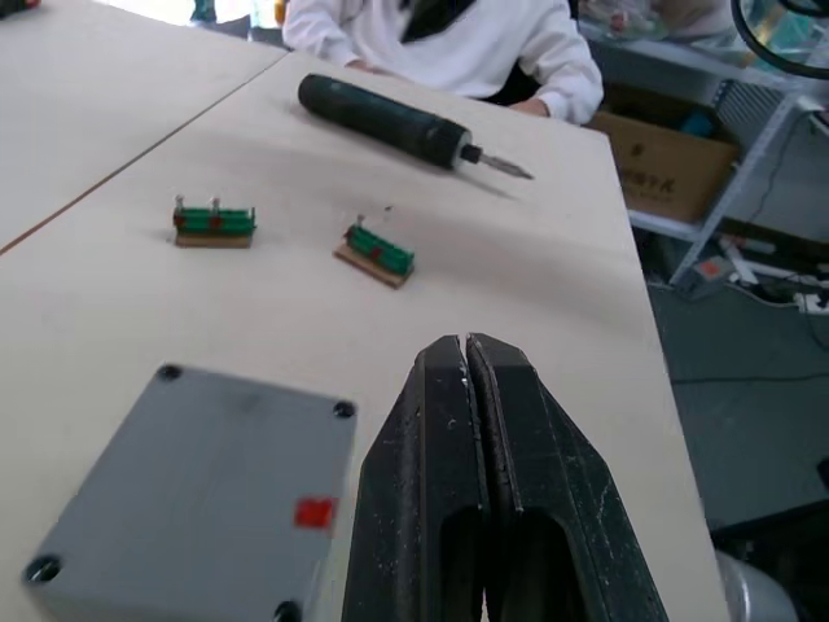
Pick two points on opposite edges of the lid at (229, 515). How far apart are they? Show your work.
Physical size ≈ 7.1 cm
Endpoints: (82, 485), (330, 537)
Size in the image = sqrt((330 - 82)^2 + (537 - 485)^2) = 253 px
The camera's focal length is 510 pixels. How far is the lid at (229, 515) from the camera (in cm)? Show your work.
Depth = focal length * physical size / size in the image = 510 * 7.1 / 253 = 14.3 cm
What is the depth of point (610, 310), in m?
0.349
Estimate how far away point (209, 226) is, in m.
0.306
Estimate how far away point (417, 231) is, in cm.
36.9
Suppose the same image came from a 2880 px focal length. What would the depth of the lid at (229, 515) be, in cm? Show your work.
Depth = focal length * physical size / size in the image = 2880 * 7.1 / 253 = 80.8 cm
